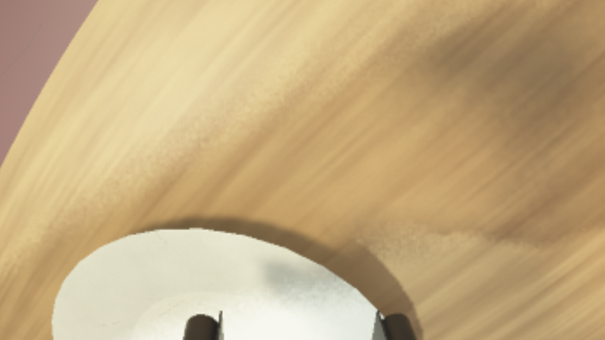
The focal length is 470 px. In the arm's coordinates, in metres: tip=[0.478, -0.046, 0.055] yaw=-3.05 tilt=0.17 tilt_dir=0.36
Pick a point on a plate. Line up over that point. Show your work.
Plate: pixel (269, 339)
Going straight down, the gripper lands at: (310, 263)
Gap right in the picture ≈ -0.016 m
Gap up in the picture ≈ -0.049 m
Picture right, in the arm's axes = (cos(yaw), sin(yaw)) = (cos(-3.05), sin(-3.05)) = (-0.996, -0.091)
Picture up, in the arm's axes = (-sin(yaw), cos(yaw)) = (0.091, -0.996)
Move = gap right × picture right + gap up × picture up = -0.016 × (-0.996, -0.091) + (-0.049) × (0.091, -0.996) = (0.011, 0.050) m
Target = tip + move = (0.478, -0.046) + (0.011, 0.050) = (0.489, 0.004) m
Length of the move = √(0.011² + 0.050²) = 0.051 m
Lined up to begin with (within 0.02 m)? 0.051 ≥ 0.02, so no
